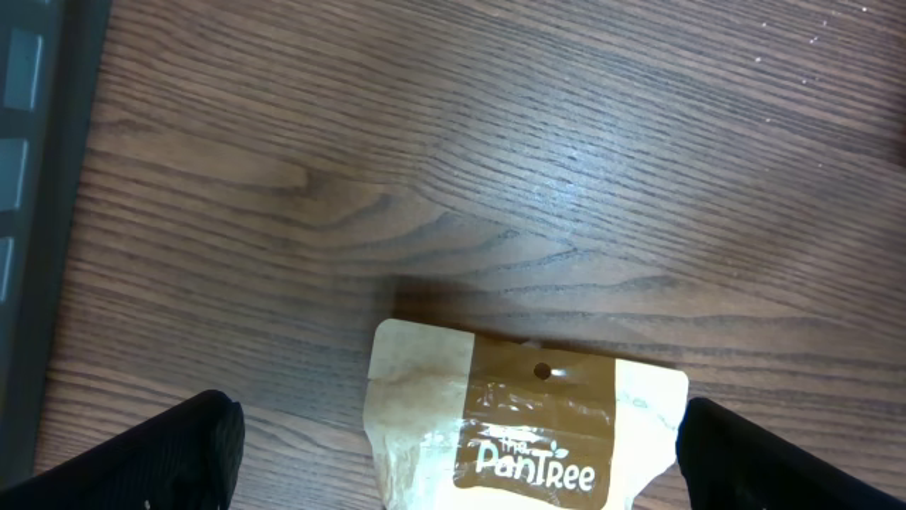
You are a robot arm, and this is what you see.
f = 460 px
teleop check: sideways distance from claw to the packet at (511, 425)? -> 2.5 cm to the right
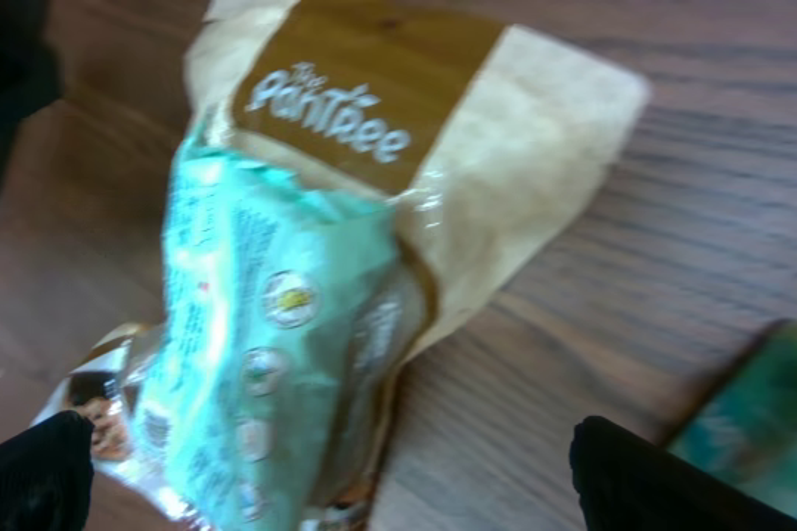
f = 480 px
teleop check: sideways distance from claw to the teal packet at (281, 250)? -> 1.4 cm to the left
